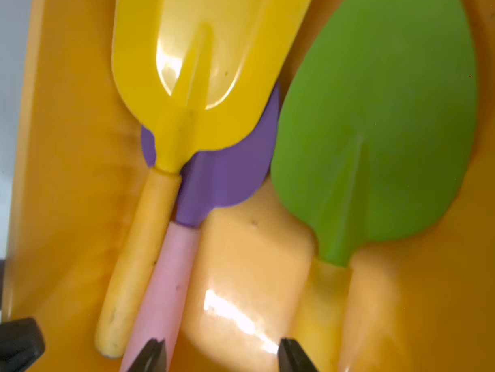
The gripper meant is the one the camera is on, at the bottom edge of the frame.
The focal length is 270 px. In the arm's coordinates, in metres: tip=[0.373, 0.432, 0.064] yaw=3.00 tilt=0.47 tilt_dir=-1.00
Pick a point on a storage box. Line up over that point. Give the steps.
Storage box: pixel (61, 193)
Where the gripper would land: (245, 293)
Error right in the image ≈ -0.075 m
Error up in the image ≈ 0.050 m
Image right, in the arm's axes = (cos(yaw), sin(yaw)) = (cos(3.00), sin(3.00)) = (-0.990, 0.141)
Image up, in the arm's axes = (-sin(yaw), cos(yaw)) = (-0.141, -0.990)
Move = error right × image right + error up × image up = -0.075 × (-0.990, 0.141) + 0.050 × (-0.141, -0.990) = (0.067, -0.060) m
New position = tip + move = (0.373, 0.432) + (0.067, -0.060) = (0.440, 0.372) m
Distance to move = √(0.067² + (-0.060)²) = 0.090 m
Lined up already (within 0.02 m)? 0.090 ≥ 0.02, so no
